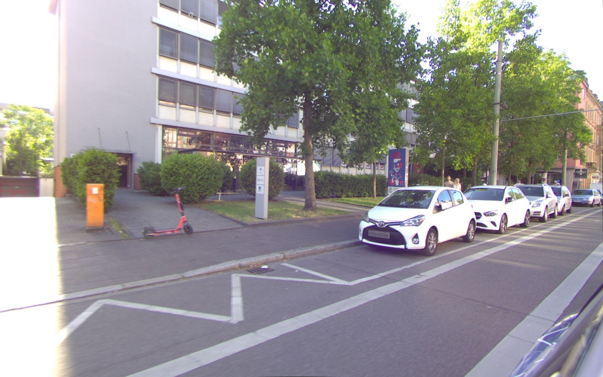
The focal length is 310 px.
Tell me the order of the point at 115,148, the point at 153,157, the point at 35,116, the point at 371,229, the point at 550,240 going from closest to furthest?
1. the point at 371,229
2. the point at 550,240
3. the point at 115,148
4. the point at 153,157
5. the point at 35,116

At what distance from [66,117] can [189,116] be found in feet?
24.4

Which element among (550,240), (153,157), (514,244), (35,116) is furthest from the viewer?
(35,116)

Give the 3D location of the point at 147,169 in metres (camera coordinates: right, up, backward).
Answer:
(-8.72, 0.84, -18.11)

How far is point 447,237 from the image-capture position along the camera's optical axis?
7.39 m

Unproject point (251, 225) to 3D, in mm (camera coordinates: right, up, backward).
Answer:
(-1383, -1170, -9316)

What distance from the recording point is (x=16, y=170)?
41.2 m

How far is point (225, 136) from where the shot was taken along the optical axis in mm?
25243

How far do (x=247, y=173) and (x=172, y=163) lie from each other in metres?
4.10

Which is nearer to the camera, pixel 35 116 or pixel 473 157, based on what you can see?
pixel 473 157

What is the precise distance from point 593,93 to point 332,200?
56.4 metres

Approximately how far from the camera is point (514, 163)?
2856 centimetres

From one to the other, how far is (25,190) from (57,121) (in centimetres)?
1574

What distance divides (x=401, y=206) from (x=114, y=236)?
23.3 ft

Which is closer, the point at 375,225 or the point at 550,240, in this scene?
the point at 375,225

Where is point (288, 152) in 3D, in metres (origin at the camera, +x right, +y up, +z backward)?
(-0.76, 2.61, -25.98)

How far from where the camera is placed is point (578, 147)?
116 ft

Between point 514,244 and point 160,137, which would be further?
point 160,137

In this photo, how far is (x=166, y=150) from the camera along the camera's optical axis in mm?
23874

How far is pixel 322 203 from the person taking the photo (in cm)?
1702

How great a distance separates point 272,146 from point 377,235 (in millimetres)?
22131

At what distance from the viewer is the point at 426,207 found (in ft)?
23.5

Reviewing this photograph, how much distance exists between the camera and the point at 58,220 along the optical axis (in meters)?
9.72
